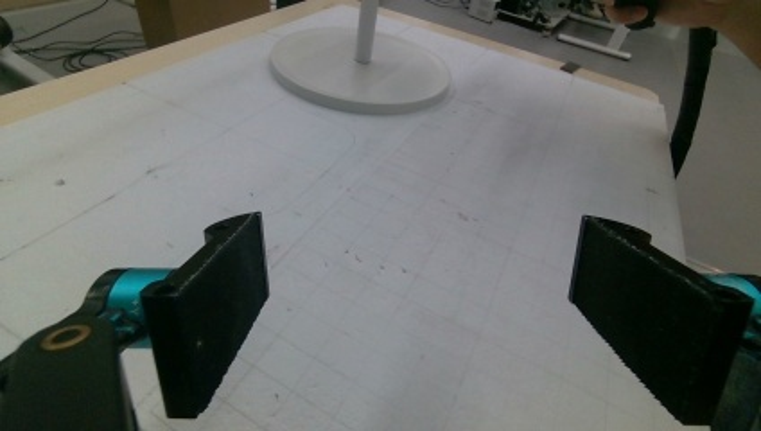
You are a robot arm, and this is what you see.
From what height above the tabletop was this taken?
It's 0.193 m up.
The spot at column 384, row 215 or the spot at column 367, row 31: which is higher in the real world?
It's the spot at column 367, row 31.
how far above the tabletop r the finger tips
The drop is 0.112 m.
